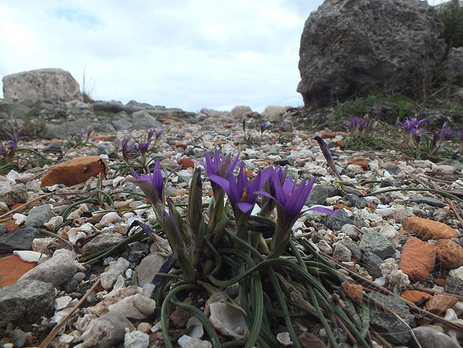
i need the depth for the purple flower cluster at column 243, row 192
15.3 cm
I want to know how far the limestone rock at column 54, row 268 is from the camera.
18.9 cm
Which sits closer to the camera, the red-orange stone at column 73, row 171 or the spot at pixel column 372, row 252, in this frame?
the spot at pixel column 372, row 252
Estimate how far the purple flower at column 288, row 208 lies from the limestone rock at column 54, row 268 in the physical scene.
11.8 cm
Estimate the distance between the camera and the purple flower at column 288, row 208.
15.0 cm
